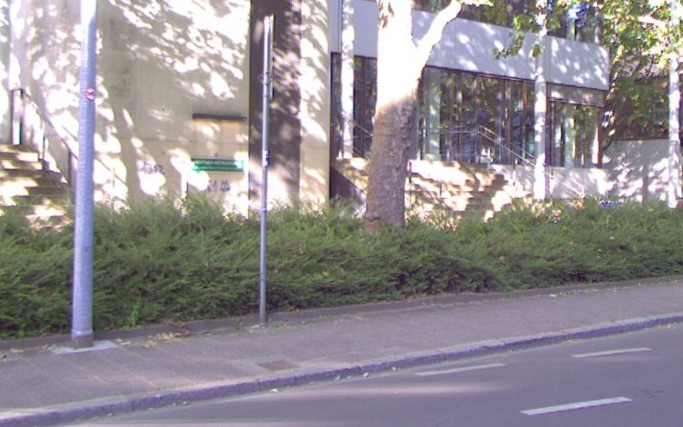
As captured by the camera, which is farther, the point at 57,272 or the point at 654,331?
the point at 654,331

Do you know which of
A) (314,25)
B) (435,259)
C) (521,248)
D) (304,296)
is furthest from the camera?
(314,25)

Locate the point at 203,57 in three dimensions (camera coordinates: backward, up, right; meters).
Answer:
(-17.95, 3.12, -2.83)

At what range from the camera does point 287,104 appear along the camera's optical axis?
19.2 metres

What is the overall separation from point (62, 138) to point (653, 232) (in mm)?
11063

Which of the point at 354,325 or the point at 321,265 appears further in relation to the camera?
the point at 321,265

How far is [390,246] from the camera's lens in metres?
11.0

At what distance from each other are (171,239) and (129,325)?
1.41 meters

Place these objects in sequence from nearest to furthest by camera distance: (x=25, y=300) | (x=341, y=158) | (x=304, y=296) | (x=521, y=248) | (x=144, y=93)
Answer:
(x=25, y=300)
(x=304, y=296)
(x=521, y=248)
(x=144, y=93)
(x=341, y=158)

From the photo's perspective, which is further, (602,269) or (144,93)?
(144,93)

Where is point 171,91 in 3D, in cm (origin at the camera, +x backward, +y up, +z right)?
(-1754, 237, -341)

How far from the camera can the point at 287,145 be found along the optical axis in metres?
19.2

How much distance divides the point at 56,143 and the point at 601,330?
11234 mm

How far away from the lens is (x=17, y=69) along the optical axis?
57.3 ft

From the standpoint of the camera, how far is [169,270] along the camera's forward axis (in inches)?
369

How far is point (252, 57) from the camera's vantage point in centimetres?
1865

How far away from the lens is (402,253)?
10.8 meters

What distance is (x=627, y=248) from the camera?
14.1 meters

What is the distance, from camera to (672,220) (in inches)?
638

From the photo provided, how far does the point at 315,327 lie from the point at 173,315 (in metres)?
1.47

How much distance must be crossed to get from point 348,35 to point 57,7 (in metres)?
7.28

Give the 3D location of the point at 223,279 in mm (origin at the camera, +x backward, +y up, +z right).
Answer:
(-9463, -694, -1270)

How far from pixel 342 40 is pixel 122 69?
6.37 meters
